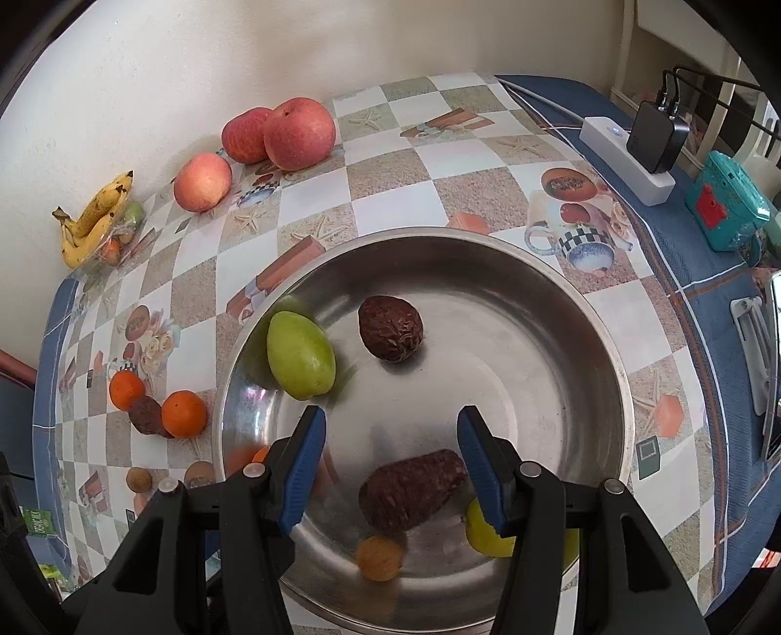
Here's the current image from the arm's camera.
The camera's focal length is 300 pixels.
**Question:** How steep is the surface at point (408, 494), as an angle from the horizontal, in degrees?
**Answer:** 17

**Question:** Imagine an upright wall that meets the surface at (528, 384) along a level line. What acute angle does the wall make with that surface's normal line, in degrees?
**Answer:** 7

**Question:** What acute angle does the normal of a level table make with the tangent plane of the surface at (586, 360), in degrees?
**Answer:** 34

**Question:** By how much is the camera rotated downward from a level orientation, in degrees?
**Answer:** 65

